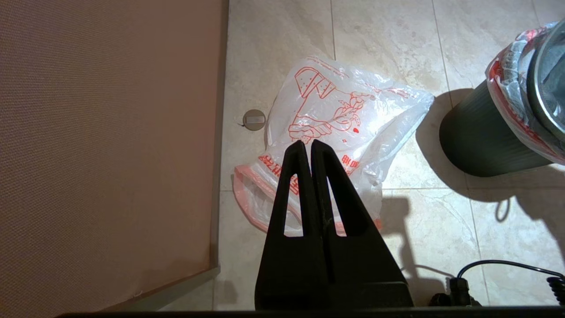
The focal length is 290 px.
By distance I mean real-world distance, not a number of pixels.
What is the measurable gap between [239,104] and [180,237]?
1.302 ft

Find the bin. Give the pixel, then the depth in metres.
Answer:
(476, 136), 0.603 metres

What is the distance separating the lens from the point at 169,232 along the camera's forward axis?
0.419 meters

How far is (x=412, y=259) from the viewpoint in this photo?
2.140ft

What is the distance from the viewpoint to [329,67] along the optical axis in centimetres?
71.0

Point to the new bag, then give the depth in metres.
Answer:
(348,110), 0.689 metres

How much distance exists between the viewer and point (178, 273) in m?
0.446

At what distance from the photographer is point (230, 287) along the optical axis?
2.057 feet

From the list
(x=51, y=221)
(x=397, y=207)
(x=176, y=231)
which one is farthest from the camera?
(x=397, y=207)

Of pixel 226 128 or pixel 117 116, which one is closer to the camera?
pixel 117 116

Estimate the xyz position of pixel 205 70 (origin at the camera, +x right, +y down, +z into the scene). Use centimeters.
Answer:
(-15.7, -18.9, 60.1)

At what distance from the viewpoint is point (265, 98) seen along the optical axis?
75.3cm

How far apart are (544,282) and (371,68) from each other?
2.142 ft

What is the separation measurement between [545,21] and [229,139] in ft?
3.295

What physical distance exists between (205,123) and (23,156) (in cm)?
38.7

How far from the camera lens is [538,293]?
2.086 ft

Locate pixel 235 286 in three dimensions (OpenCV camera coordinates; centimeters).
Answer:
(-9.9, 27.3, 62.8)

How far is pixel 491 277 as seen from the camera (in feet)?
2.111

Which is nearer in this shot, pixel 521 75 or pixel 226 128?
pixel 521 75
